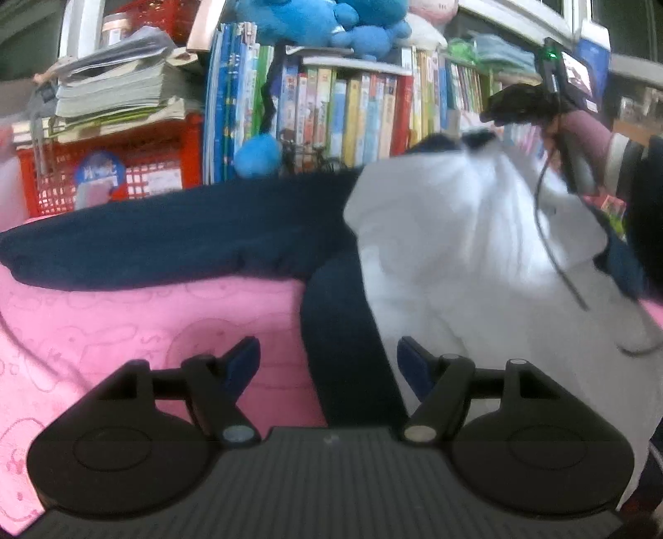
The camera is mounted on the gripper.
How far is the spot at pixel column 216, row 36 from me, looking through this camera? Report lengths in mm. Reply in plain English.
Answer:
The z-distance from the camera to the spot at pixel column 216, row 36 is 330 millimetres.
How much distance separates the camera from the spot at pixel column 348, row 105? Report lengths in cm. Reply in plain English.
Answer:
The spot at pixel column 348, row 105 is at a depth of 48.9 centimetres.
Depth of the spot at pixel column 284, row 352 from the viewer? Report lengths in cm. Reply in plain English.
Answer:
Looking through the camera, the spot at pixel column 284, row 352 is about 20.1 centimetres away.
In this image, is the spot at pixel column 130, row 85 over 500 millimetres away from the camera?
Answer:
No
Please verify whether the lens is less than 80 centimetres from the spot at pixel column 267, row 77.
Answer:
Yes
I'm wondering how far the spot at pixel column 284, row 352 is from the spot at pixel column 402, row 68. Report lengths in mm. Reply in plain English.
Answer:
A string stretched from the spot at pixel column 402, row 68 to the spot at pixel column 284, row 352 would measure 497 millimetres.
